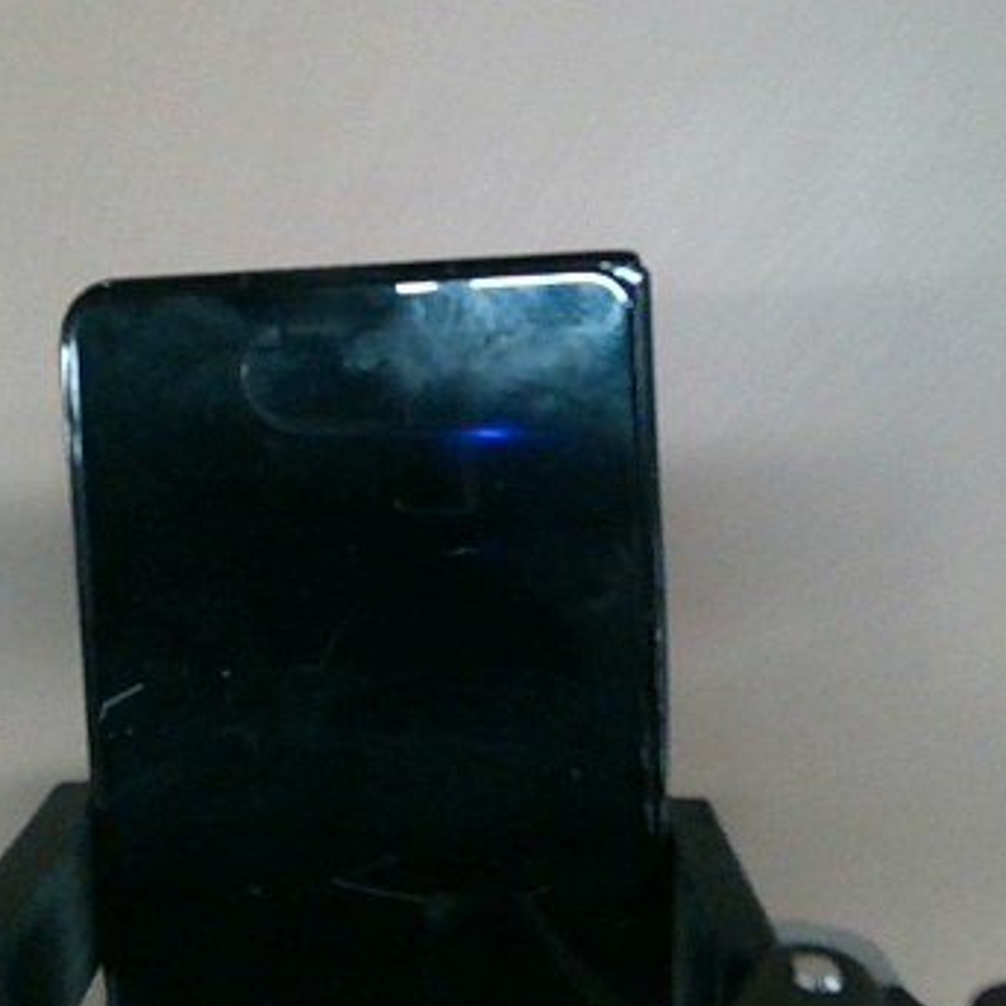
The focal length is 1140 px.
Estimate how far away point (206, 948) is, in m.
0.14
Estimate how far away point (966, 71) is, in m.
0.20
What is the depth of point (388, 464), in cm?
13.3
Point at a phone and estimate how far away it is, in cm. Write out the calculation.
Position in the image: (365, 485)
Edge pixels: (90, 707), (661, 674)
Size in pixels = √((661 − 90)² + (707 − 674)²) = 572 px
Actual size ≈ 6.8 cm
Distance from the camera = focal length × actual size ÷ size in pixels = 1140 × 6.8 ÷ 572 = 13.6 cm
